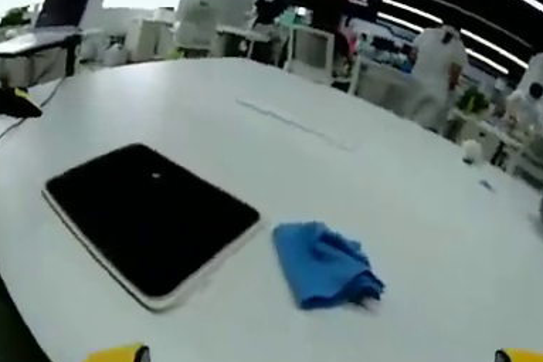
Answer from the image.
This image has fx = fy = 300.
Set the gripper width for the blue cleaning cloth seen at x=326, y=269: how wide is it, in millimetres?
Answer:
80
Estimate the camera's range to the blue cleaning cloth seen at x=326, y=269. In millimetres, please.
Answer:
270
